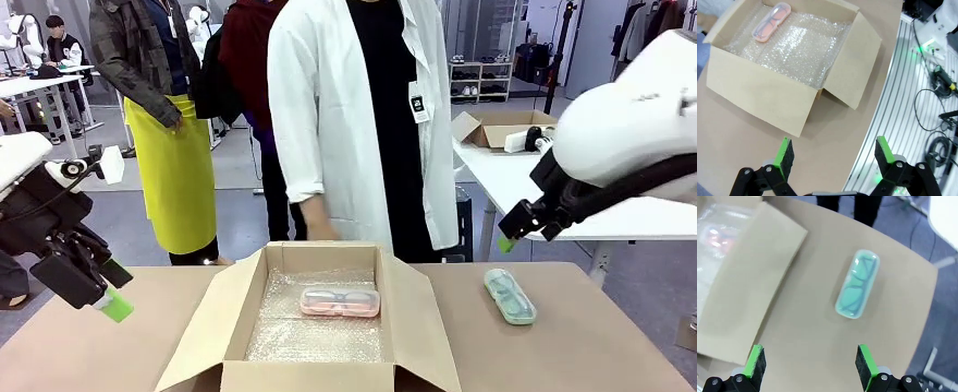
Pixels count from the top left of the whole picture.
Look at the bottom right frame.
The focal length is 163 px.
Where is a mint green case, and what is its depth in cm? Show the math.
Pixel: (857, 289)
Opposite edges: (845, 278), (870, 288)
Size in the image = √((870 − 845)² + (288 − 278)²) = 27 px
True size ≈ 6.2 cm
Distance = focal length × true size ÷ size in the image = 163 × 6.2 ÷ 27 = 37.4 cm
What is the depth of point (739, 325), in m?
0.304
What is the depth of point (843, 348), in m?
0.360
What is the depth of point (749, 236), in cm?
27.6
